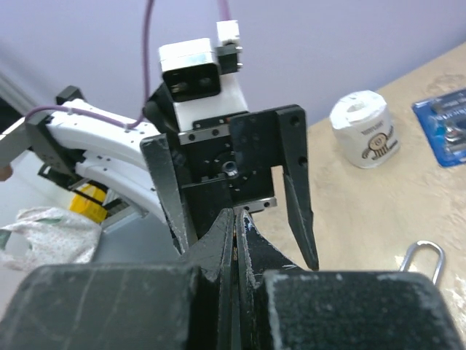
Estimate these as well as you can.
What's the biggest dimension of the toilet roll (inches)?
6.0
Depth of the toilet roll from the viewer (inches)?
20.3
